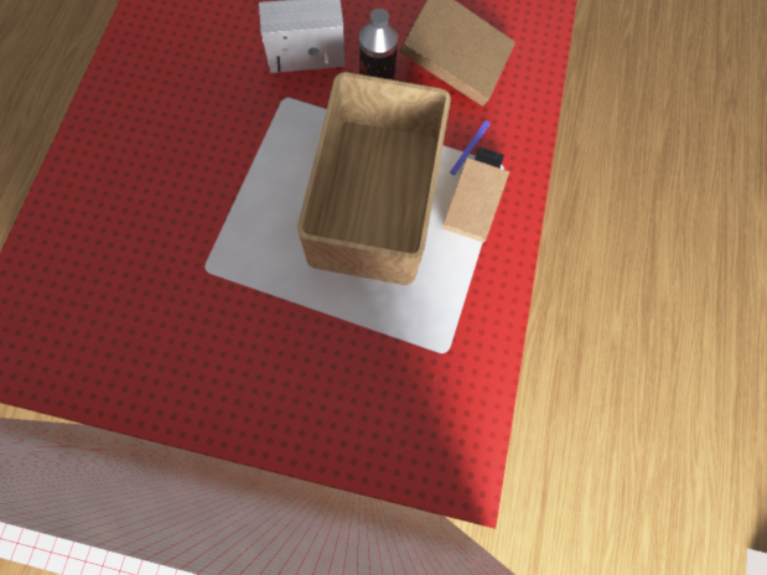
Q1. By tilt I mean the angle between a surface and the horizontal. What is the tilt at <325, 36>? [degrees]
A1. Roughly 90 degrees.

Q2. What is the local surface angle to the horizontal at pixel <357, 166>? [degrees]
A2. Roughly 0 degrees.

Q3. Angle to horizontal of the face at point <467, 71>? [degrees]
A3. Roughly 18 degrees.

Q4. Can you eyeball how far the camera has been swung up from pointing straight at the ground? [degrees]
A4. Roughly 17 degrees.

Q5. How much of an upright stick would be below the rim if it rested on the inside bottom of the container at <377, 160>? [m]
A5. Roughly 0.13 m.

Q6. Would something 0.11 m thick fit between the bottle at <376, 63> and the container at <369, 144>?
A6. No.

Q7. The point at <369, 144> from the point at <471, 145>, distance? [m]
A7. Roughly 0.18 m.

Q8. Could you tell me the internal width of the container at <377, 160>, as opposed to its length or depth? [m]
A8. Roughly 0.17 m.

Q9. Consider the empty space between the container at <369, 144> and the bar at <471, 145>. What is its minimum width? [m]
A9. Roughly 0.03 m.

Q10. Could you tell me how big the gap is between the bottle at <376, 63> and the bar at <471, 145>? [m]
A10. Roughly 0.19 m.

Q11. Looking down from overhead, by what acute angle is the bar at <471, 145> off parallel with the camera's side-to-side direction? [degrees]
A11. Roughly 57 degrees.

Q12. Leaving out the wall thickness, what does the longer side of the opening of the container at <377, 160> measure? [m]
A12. Roughly 0.27 m.

